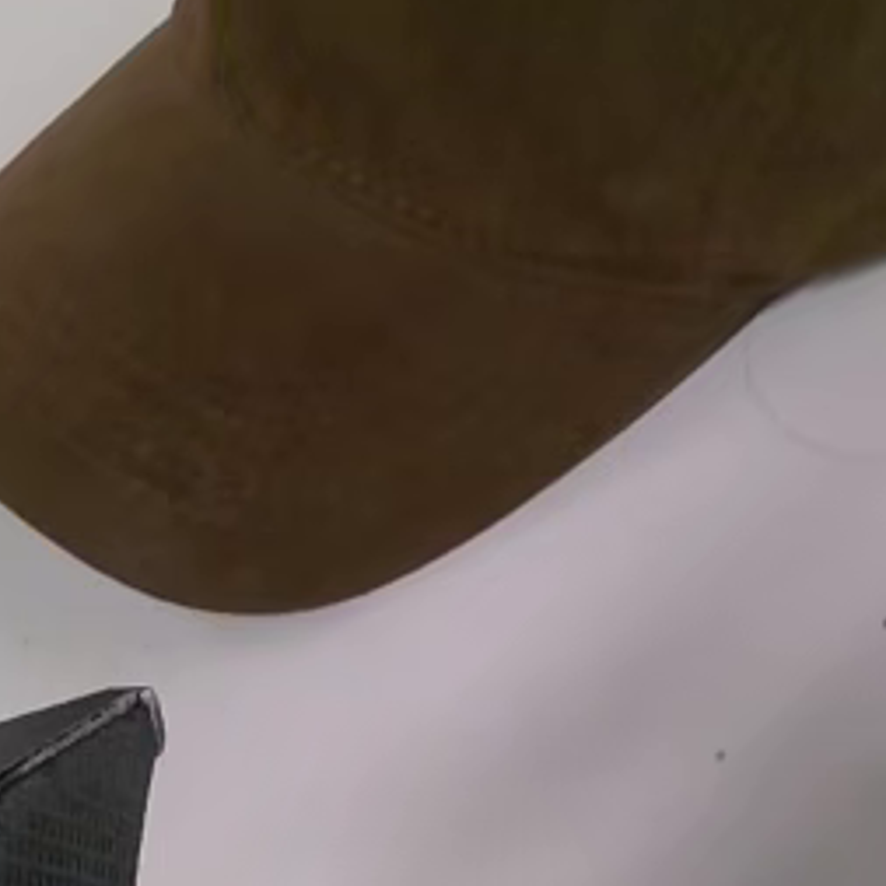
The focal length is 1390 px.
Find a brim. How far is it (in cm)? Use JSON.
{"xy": [257, 397], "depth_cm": 23.6}
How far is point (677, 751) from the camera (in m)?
0.21
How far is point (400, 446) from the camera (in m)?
0.23
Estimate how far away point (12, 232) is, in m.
0.27
